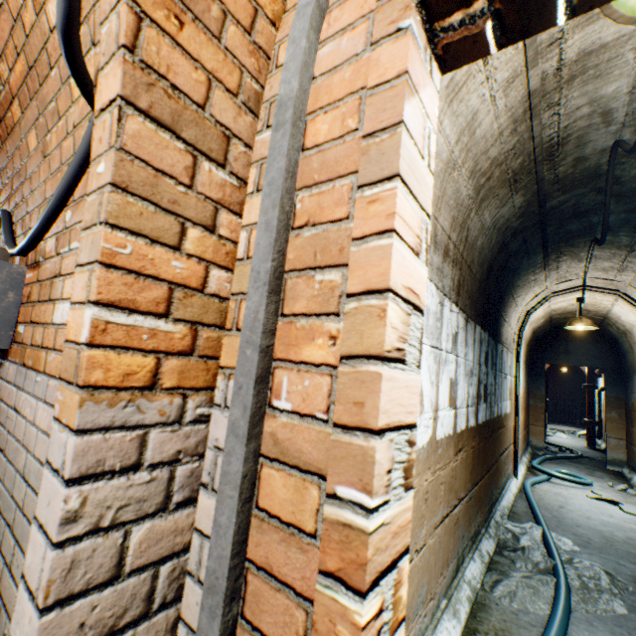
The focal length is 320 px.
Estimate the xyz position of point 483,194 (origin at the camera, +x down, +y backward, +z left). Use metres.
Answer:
(-0.82, -2.11, -1.10)

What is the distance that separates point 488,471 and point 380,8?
11.8 ft

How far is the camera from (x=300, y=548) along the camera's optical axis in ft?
1.84

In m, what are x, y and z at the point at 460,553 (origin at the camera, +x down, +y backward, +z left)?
(1.63, -2.20, -0.99)

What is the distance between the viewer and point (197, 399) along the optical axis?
71 centimetres

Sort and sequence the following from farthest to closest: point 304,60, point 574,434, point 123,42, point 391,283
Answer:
point 574,434
point 304,60
point 123,42
point 391,283

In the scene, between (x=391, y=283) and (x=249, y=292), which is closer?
(x=391, y=283)

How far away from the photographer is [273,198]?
0.72 metres

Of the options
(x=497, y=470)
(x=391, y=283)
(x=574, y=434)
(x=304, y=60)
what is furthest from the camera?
(x=574, y=434)

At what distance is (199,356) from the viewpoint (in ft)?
2.34

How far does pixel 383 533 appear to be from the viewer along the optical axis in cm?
50

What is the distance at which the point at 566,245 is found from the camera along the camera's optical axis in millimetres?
3520

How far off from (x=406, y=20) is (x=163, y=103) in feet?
1.65

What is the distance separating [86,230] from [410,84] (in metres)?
0.68

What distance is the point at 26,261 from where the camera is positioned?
62.5 inches

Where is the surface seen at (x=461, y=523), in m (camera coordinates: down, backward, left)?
(1.43, -2.22, -1.00)

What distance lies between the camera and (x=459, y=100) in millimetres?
1473

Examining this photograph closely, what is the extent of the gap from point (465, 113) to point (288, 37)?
42.9 inches

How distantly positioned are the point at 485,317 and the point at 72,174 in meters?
3.08

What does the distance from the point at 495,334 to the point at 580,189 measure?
5.02ft

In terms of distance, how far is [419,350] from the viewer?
0.64m

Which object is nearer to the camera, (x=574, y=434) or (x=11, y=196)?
(x=11, y=196)
